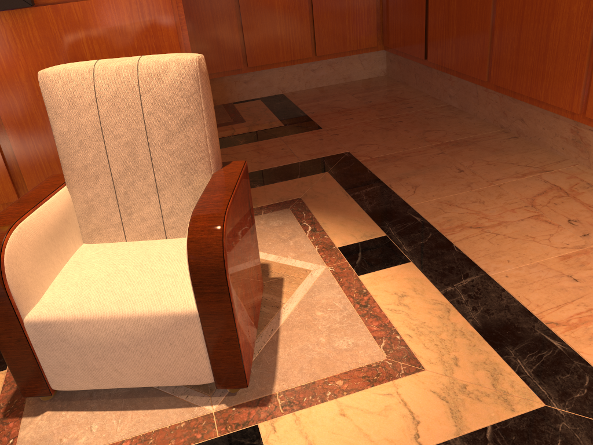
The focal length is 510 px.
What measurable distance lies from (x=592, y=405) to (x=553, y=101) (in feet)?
6.18

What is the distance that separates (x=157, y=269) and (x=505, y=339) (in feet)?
3.84

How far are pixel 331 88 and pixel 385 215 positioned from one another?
2419 mm

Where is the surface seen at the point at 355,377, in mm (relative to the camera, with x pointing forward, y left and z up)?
(1639, -190, -561)

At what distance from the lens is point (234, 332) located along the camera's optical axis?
4.88ft

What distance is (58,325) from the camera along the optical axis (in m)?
1.50

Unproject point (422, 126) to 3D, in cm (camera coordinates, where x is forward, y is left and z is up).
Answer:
(360, -88, 53)

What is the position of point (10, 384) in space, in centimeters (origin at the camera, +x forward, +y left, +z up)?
(176, 98, -63)

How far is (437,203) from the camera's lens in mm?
2597

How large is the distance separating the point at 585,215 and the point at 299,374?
157 cm

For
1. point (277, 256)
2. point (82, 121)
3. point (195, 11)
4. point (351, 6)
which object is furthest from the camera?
point (351, 6)

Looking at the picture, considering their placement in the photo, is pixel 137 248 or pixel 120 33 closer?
pixel 137 248

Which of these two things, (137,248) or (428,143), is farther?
(428,143)

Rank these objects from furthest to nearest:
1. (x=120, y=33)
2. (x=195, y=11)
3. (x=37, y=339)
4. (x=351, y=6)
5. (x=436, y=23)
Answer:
1. (x=351, y=6)
2. (x=195, y=11)
3. (x=436, y=23)
4. (x=120, y=33)
5. (x=37, y=339)

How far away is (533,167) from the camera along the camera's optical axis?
2849 mm

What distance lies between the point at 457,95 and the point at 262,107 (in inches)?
62.4

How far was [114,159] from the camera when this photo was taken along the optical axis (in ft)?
5.59

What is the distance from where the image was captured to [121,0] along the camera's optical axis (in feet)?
6.59

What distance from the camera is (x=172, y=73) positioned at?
1624 millimetres

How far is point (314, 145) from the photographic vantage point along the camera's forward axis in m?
3.47

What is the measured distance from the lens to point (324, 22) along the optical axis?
4.48 meters

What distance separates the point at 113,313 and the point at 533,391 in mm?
1258

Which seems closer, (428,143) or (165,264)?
(165,264)
